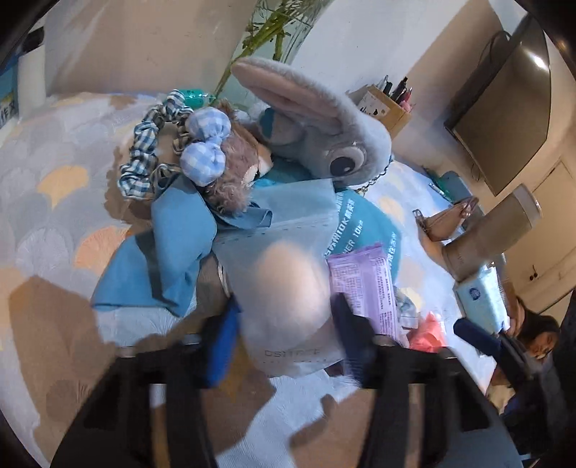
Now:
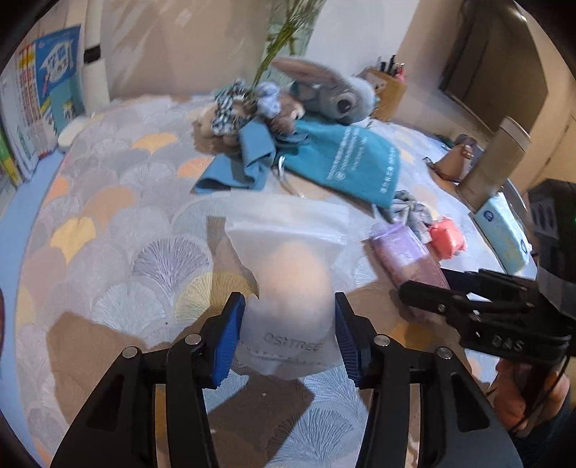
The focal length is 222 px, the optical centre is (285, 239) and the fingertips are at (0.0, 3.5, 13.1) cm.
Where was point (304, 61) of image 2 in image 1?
[295, 77]
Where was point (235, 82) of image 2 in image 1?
[169, 98]
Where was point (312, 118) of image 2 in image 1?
[284, 174]
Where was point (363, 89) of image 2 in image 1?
[380, 145]
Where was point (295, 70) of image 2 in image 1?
[273, 91]
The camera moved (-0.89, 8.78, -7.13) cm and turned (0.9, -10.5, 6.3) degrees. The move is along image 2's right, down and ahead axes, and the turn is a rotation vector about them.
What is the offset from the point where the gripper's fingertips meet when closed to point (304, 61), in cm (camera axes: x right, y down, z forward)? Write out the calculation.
Same point in image 1: (295, 77)
Lens distortion: too large to triangulate
Depth ≈ 15.7 cm
Right of the camera ≈ 1.8 cm
Down from the camera ≈ -16.6 cm
From the fingertips = (right, down, depth) - fingertips = (1.8, -16.6, 15.7) - (0.0, 3.5, 13.1) = (1.8, -20.1, 2.6) cm
Would the fingertips close on that exact spot? no
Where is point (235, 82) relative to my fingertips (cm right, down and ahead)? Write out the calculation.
Same point in image 1: (169, 98)
Lens distortion: too large to triangulate
Depth ≈ 18.7 cm
Right of the camera ≈ -5.2 cm
Down from the camera ≈ -16.5 cm
From the fingertips = (right, down, depth) - fingertips = (-5.2, -16.5, 18.7) - (0.0, 3.5, 13.1) = (-5.2, -20.0, 5.6) cm
Would the fingertips close on that exact spot? no
